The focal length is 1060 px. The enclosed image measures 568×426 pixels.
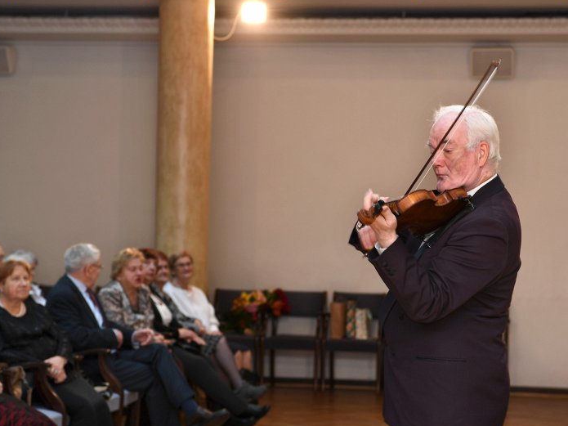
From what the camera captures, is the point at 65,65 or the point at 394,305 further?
the point at 65,65

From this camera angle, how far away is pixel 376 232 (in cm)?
266

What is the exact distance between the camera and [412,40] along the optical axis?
34.2 feet

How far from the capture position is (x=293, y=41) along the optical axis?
1062 centimetres

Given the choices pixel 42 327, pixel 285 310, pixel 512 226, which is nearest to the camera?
pixel 512 226

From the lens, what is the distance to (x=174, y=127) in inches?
368

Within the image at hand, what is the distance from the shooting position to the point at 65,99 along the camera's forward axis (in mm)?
10734

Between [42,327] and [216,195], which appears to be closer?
[42,327]

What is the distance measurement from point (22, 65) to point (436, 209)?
28.6ft

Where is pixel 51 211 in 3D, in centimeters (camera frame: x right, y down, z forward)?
(-236, -2, 1073)

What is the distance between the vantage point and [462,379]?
275 centimetres

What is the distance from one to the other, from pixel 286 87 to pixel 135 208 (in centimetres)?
195

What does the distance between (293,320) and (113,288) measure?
3927mm

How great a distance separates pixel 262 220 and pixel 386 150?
1.41 meters

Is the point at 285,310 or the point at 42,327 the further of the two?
the point at 285,310

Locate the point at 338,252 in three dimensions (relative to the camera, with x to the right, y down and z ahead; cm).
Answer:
(54, 39, 1060)

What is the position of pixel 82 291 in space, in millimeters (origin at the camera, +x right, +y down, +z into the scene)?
(-1245, 484, 6507)

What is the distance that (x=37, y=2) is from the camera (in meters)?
10.1

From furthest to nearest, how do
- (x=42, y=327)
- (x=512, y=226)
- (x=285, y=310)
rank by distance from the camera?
1. (x=285, y=310)
2. (x=42, y=327)
3. (x=512, y=226)

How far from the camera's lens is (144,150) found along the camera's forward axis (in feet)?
35.0

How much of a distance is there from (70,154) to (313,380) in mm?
3331

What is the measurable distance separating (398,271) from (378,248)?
11 centimetres

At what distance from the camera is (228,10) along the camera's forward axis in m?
10.2
